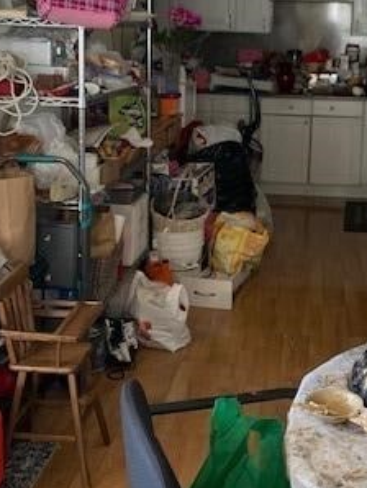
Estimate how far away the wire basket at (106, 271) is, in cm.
332.8
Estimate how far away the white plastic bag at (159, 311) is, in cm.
347.3
